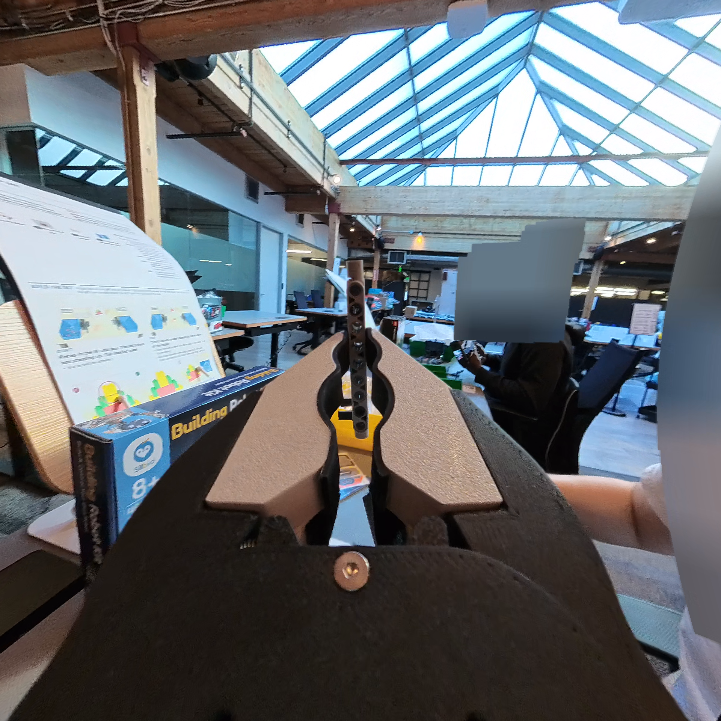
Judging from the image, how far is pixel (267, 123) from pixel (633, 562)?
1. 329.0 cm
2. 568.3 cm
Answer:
2.
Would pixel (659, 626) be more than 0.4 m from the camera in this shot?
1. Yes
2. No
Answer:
1.
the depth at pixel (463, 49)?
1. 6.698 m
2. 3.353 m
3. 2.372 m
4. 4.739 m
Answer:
4.
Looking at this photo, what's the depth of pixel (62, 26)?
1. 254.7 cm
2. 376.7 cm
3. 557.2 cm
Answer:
1.
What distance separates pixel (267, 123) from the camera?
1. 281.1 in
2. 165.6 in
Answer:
2.
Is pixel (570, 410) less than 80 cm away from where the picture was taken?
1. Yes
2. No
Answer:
2.
